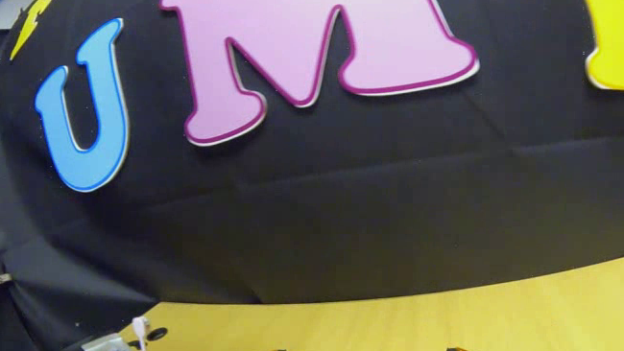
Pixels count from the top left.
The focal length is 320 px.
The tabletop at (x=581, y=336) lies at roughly 19.6 centimetres from the camera.
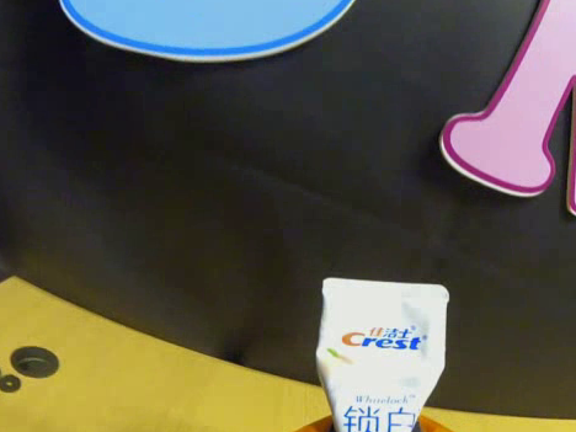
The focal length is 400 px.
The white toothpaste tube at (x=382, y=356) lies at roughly 11.6 centimetres from the camera.
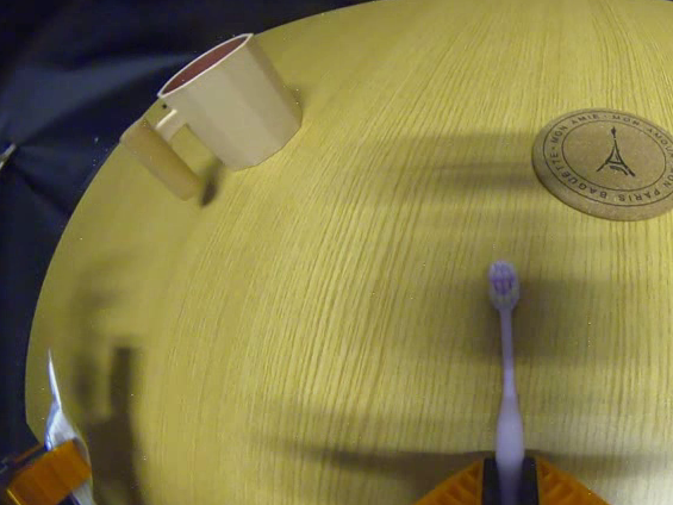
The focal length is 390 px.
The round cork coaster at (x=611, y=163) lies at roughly 16.3 centimetres from the camera.
